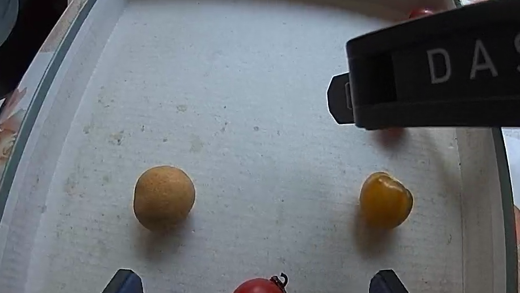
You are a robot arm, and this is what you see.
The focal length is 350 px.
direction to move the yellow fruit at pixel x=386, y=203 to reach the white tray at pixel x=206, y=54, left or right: left
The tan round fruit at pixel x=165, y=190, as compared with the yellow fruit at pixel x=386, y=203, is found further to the left in the image.
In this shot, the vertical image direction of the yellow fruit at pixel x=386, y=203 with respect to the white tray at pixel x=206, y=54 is down.
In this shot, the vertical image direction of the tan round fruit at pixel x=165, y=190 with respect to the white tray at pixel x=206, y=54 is down.
